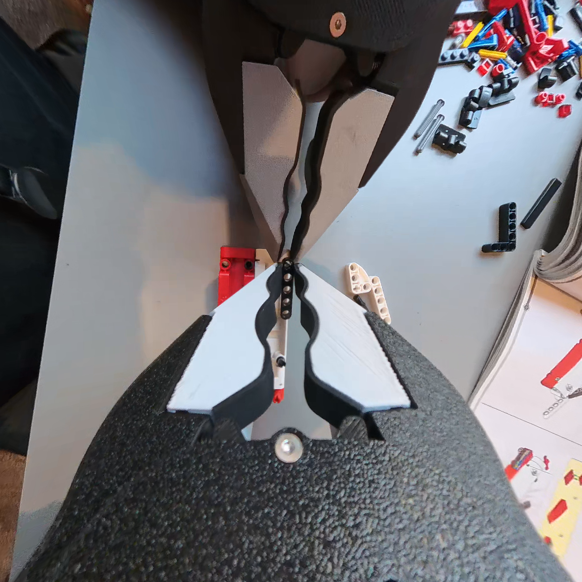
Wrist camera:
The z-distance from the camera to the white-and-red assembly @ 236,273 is 0.17 m.
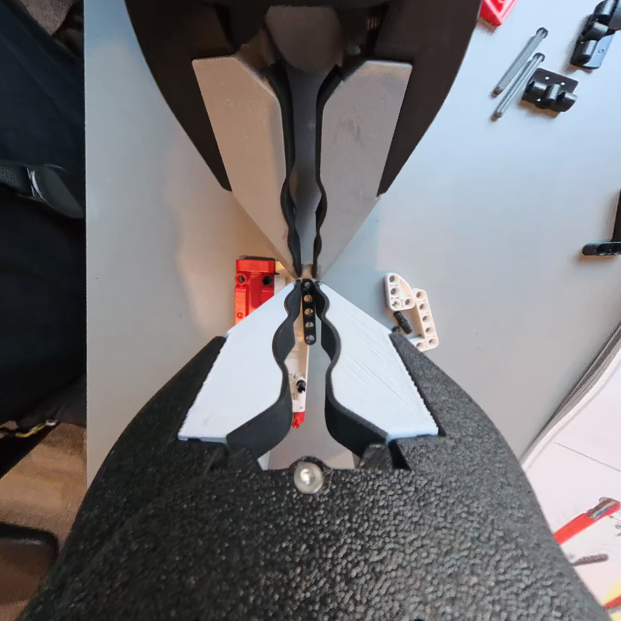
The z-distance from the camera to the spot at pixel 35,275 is 0.16 m.
